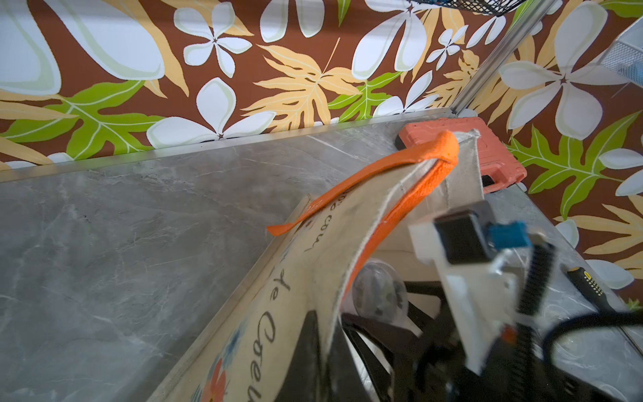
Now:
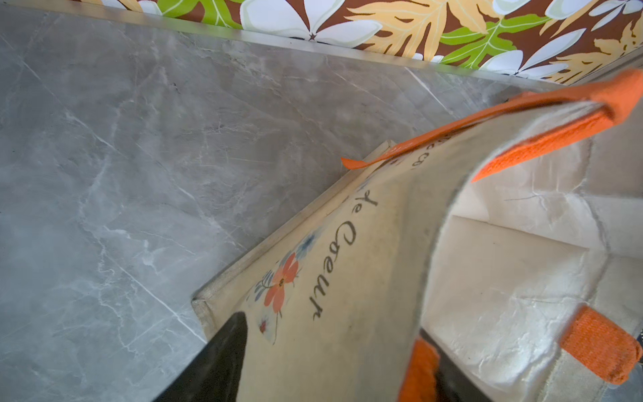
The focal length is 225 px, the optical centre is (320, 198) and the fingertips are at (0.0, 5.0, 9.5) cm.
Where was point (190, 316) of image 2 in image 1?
out of view
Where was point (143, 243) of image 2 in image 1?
[49, 395]
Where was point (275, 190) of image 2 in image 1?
[201, 281]
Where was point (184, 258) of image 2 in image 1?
[102, 394]
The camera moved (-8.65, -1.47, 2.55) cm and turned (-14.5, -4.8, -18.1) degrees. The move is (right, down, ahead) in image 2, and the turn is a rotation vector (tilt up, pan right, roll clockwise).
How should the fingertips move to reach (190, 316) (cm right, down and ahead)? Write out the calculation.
Match in image 1: out of view, so can't triangulate
Depth ≈ 24.7 cm
Right of the camera ≈ -14.3 cm
Down from the camera ≈ 12.1 cm
Offset = (right, down, depth) - fingertips = (-14.3, 12.1, 24.7) - (0.0, 5.0, 9.5) = (-14.3, 7.1, 15.2) cm
Between the fingers? no
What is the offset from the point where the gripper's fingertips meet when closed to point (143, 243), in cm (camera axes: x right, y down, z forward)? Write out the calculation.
Match in image 1: (49, 395)
Lens distortion: small
Corrected for the turn = (49, 395) rotated by (14.5, 4.8, 18.1) degrees = (88, 232)
Parallax in x = 88 - 143 = -55 px
Pixels from centre = 88 - 320 = -232 px
Depth = (focal length · move right - pixels from centre · move ahead) / parallax = (225 · (-8.65) - (-232) · 2.55) / (-55) = (-1946.25 - (-591.6)) / (-55) = -1354.65 / (-55) = 24.6 cm
Right of the camera ≈ -19.4 cm
Down from the camera ≈ 4.6 cm
Offset = (right, down, depth) - fingertips = (-19.4, 4.6, 24.6) - (0.0, 5.0, 9.5) = (-19.4, -0.4, 15.1) cm
Between the fingers? no
